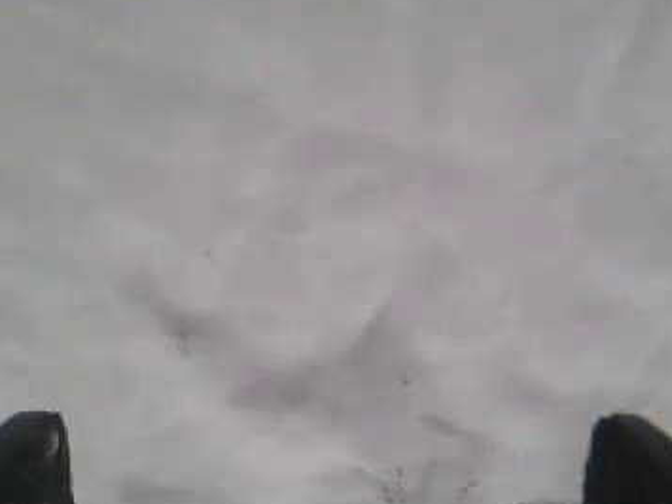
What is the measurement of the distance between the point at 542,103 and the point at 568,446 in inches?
2.85

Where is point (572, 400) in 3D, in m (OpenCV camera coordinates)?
(0.049, 0.030, 0.194)

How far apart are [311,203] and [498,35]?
0.158 ft

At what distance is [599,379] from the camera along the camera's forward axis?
0.192 m

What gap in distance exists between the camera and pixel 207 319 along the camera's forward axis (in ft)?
0.631

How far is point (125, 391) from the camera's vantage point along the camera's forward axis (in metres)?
0.197

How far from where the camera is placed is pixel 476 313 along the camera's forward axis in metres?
0.188

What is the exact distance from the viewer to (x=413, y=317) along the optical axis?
0.621 feet

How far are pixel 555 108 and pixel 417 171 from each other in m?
0.028

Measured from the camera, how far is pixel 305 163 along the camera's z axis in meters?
0.182

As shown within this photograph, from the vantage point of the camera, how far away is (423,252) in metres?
0.185

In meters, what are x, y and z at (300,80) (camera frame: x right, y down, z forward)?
(-0.007, -0.033, 0.177)

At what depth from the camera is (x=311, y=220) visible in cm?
18.5

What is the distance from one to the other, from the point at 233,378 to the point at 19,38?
0.261 feet

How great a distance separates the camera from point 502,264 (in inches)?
7.27

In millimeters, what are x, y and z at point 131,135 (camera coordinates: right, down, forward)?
(-40, -23, 182)

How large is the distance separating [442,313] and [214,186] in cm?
5.2
